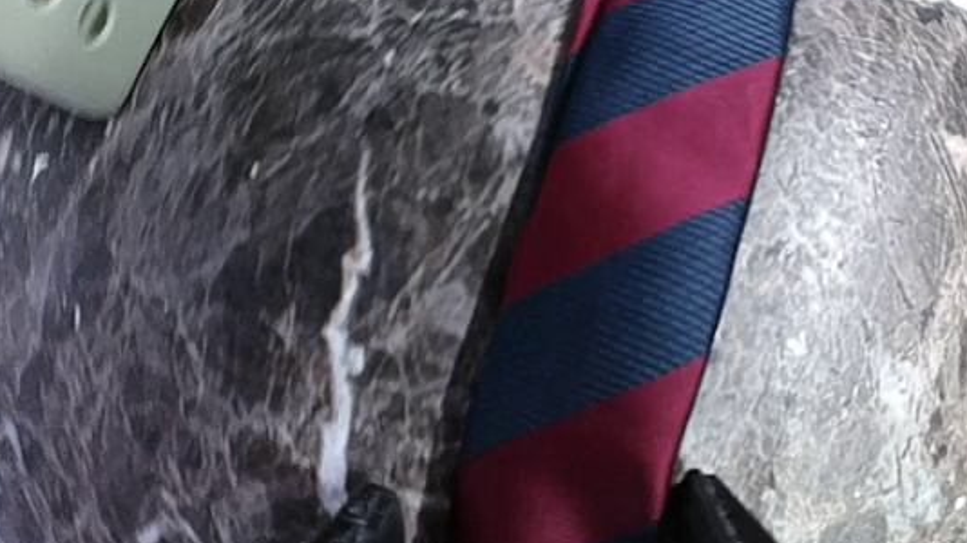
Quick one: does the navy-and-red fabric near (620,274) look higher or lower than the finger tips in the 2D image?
higher
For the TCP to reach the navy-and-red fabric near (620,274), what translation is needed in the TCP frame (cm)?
1.1 to the right, 3.7 up, 1.5 forward
